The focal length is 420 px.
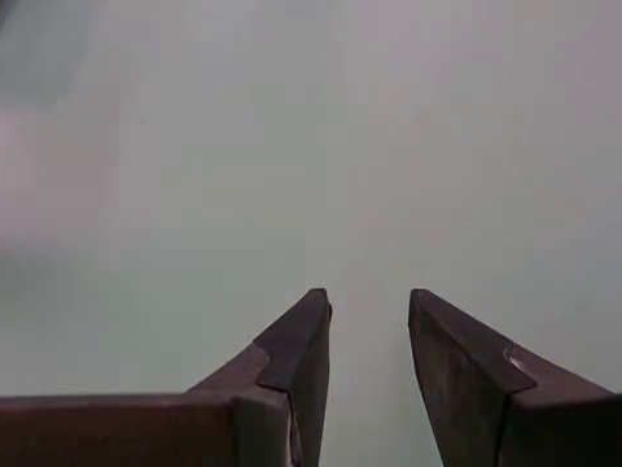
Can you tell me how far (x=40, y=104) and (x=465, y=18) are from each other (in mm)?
287

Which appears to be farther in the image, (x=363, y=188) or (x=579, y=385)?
(x=363, y=188)

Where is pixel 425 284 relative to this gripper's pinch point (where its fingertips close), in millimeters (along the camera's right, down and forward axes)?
(33, 1, 66)

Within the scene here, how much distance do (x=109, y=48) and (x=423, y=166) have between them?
0.822 ft

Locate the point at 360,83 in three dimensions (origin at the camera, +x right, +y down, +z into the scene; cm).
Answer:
(2.8, -8.3, 23.3)

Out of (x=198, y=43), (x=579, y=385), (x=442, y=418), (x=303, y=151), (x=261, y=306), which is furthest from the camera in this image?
(x=198, y=43)

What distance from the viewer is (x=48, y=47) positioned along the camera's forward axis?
0.33 meters

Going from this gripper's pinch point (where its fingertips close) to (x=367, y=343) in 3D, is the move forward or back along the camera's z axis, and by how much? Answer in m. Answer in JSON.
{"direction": "forward", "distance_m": 0.062}

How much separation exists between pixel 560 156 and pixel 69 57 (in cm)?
33.6

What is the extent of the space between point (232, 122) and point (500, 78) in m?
0.15

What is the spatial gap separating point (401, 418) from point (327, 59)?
19.8 cm

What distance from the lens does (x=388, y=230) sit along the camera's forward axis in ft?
0.62

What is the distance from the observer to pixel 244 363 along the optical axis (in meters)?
0.07

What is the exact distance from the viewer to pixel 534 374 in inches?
2.43

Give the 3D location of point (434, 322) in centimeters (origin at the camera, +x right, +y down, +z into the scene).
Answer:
(2.5, 1.8, 8.4)

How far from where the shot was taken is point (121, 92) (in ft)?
0.93

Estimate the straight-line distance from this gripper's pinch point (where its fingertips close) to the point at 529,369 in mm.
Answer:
49

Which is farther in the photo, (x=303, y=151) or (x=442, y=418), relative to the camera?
(x=303, y=151)

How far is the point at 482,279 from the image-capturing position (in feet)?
0.56

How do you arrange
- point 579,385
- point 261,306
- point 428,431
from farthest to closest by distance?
point 261,306 → point 428,431 → point 579,385

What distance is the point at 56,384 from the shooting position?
0.20 metres

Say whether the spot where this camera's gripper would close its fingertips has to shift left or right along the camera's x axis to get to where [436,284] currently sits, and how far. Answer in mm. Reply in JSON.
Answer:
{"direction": "right", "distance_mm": 37}

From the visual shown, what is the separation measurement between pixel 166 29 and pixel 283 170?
0.17 meters

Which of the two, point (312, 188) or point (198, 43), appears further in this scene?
point (198, 43)

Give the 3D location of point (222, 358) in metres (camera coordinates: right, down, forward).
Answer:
(-0.039, 0.055, 0.184)

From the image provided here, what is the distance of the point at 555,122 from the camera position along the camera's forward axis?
0.19 m

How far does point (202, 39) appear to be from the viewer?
28.7 centimetres
